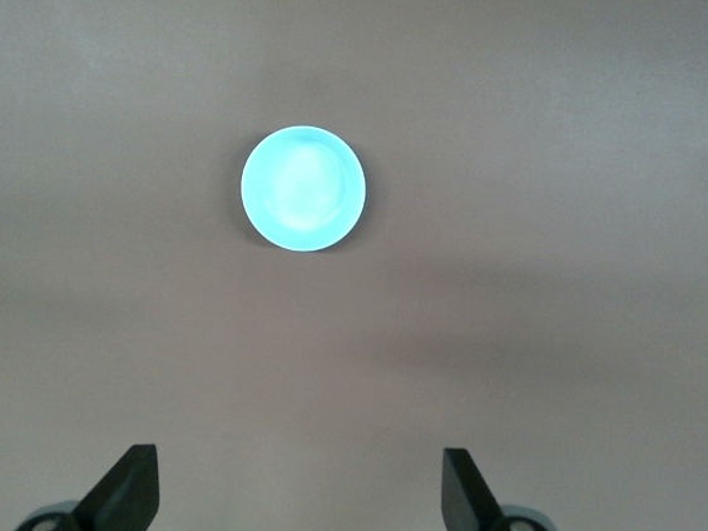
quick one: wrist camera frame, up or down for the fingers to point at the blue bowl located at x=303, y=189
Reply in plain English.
Should be up.
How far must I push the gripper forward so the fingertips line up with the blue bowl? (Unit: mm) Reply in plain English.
Estimated 361 millimetres.
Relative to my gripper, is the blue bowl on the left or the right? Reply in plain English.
Hmm, left.
